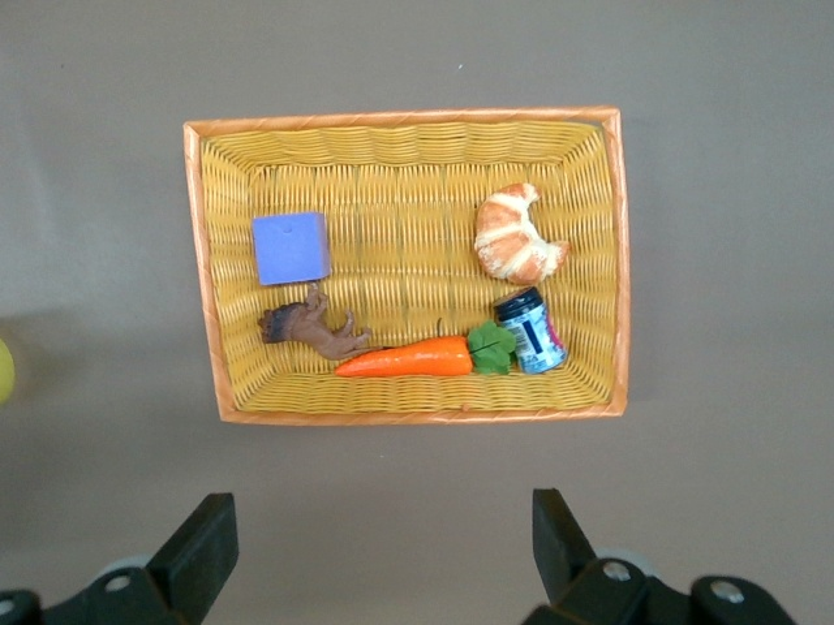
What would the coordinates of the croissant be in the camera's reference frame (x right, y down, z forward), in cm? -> (8.9, -5.7, 48.1)
